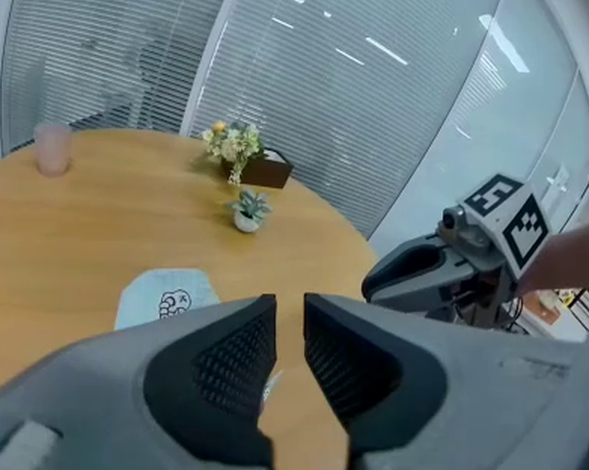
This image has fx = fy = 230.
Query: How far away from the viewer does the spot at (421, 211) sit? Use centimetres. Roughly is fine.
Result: 130 centimetres
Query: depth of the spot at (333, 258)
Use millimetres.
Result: 596 millimetres
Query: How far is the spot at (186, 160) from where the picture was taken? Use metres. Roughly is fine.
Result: 0.65 metres
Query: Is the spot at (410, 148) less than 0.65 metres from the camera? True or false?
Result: False
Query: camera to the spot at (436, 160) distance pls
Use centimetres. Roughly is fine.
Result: 108 centimetres
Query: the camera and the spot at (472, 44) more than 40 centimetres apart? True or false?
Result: True
